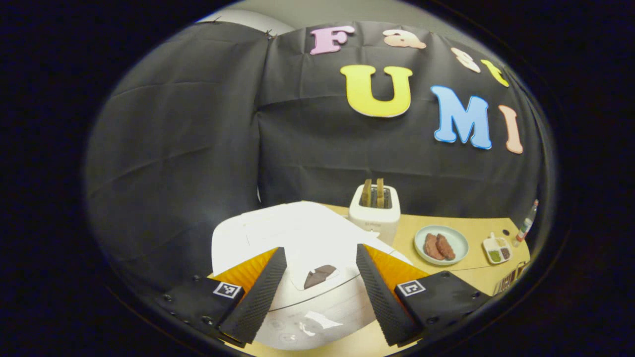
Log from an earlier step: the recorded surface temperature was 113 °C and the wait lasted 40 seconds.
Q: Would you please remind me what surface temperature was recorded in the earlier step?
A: It was 113 °C.
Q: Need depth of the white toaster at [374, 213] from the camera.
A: 14.7 in.
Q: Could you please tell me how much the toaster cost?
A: I'm afraid I can't tell the toaster's price from a photo.
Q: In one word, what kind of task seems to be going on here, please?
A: Cooking
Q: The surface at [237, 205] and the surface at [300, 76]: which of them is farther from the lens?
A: The surface at [237, 205].
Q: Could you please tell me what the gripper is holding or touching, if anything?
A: The gripper doesn't appear to be holding anything, as its jaws are open.
